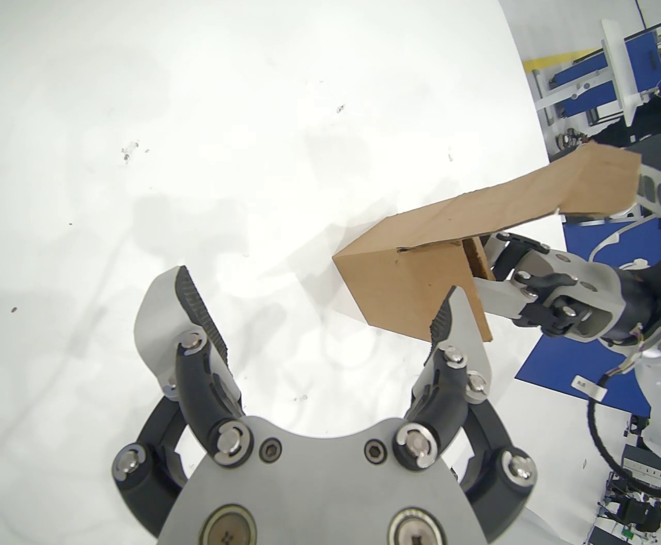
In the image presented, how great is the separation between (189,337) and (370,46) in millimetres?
314

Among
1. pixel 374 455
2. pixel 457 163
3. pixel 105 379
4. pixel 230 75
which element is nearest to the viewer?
pixel 374 455

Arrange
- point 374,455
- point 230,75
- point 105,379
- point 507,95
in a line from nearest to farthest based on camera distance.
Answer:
point 374,455
point 105,379
point 230,75
point 507,95

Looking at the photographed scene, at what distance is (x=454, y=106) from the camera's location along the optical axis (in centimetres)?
30.0

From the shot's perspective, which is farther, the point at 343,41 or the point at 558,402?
the point at 558,402

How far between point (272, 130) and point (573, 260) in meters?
0.256

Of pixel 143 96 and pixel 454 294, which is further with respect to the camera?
pixel 143 96

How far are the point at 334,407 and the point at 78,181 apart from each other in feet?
0.837

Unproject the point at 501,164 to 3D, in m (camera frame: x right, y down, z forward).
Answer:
(0.265, -0.169, 0.352)

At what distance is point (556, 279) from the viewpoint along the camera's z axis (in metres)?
0.161

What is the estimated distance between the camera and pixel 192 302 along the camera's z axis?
0.097 metres

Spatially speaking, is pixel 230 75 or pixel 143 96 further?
pixel 230 75

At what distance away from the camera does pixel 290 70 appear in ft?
0.655

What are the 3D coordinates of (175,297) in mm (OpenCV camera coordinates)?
(-53, 7, 87)

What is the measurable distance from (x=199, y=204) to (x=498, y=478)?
20.4cm

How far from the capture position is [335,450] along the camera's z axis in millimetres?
58

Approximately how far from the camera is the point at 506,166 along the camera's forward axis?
360 mm

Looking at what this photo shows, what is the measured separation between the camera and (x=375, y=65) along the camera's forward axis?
24.1 centimetres

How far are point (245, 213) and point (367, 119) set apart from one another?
157 millimetres

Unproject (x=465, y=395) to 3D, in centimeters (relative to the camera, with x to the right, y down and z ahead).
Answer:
(4.4, 3.6, 7.5)

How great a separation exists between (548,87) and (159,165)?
131.00 inches

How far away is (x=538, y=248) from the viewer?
19.4cm

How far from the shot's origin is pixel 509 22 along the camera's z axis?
1744mm
